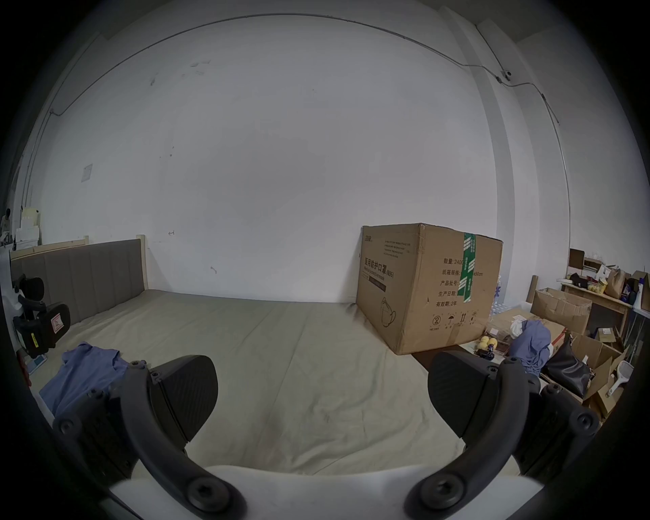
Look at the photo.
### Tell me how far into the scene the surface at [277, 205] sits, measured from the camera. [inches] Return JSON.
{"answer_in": 43.0}

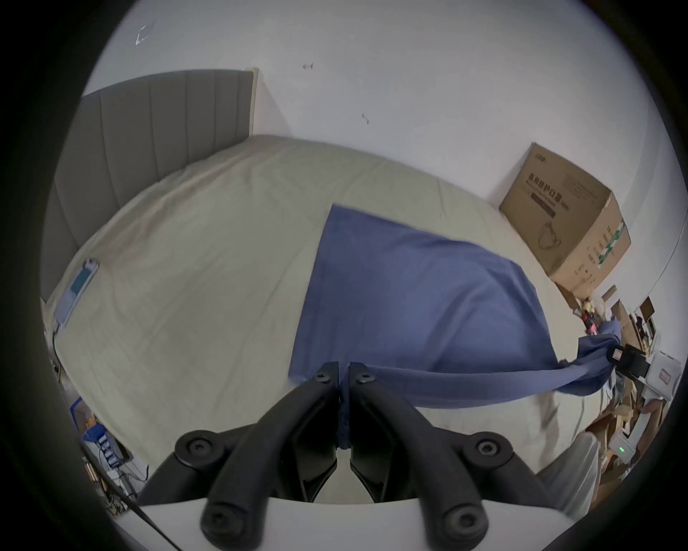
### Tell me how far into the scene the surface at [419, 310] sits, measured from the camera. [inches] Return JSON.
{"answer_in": 11.9}

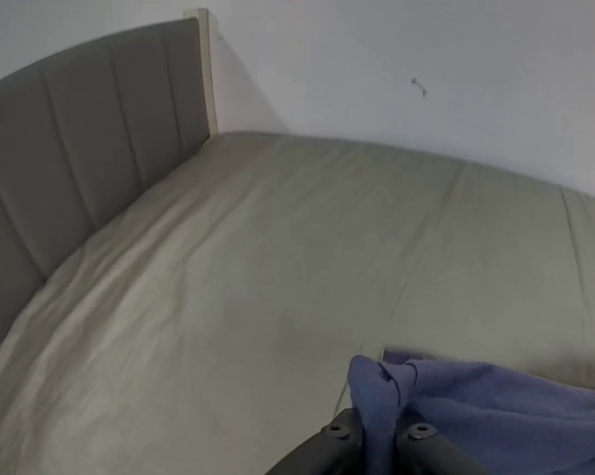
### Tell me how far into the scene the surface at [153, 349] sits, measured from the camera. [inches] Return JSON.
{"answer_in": 13.6}

